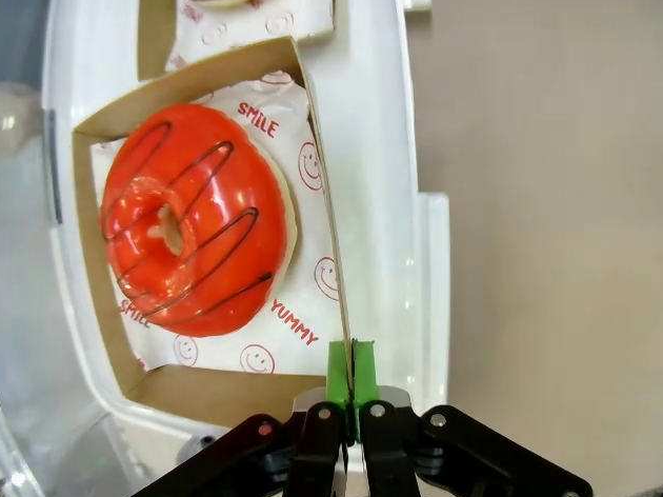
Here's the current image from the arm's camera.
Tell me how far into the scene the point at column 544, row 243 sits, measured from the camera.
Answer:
19.8 centimetres or so.
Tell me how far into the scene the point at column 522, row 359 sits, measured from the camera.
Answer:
21.4 centimetres or so.
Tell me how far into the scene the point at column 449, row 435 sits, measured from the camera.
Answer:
8.8 centimetres or so.
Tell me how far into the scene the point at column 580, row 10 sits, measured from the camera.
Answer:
16.2 centimetres or so.
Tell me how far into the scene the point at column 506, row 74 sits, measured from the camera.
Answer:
18.5 centimetres or so.
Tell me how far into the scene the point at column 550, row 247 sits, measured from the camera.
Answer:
19.8 centimetres or so.
